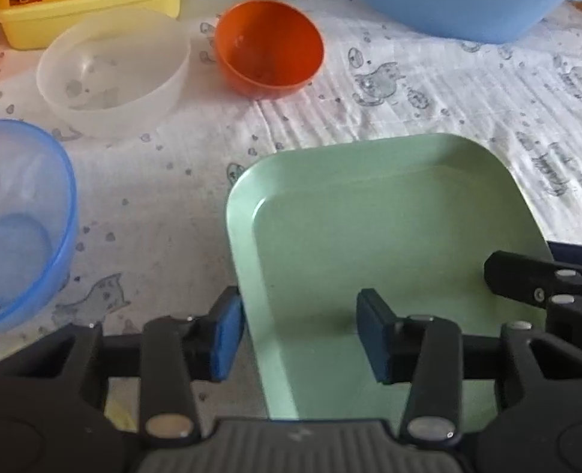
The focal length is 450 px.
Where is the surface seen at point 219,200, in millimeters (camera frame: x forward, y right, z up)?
(221, -36, 18)

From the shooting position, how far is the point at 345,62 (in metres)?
0.28

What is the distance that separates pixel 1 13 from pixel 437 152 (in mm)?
306

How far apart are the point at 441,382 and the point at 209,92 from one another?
227 millimetres

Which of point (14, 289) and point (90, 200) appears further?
point (90, 200)

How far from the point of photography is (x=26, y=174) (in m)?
0.21

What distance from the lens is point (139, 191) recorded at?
0.717ft

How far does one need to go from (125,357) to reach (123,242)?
119mm

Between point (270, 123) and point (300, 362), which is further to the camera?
point (270, 123)

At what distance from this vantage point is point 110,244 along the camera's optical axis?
7.95 inches

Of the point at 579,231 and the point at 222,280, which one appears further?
the point at 579,231

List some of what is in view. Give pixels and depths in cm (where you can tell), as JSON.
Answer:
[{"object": "clear white bowl", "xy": [115, 74]}, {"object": "pale green square plate", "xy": [391, 224], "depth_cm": 17.9}, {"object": "orange bowl", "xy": [268, 47], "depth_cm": 25.9}]

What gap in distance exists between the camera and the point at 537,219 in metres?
0.23

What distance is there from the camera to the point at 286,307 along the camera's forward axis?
16.1cm

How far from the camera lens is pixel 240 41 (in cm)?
25.2

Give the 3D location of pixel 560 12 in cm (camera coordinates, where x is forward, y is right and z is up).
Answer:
(36.8, 28.9, 23.1)

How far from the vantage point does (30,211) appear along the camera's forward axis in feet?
0.67

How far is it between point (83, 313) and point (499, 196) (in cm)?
19.4
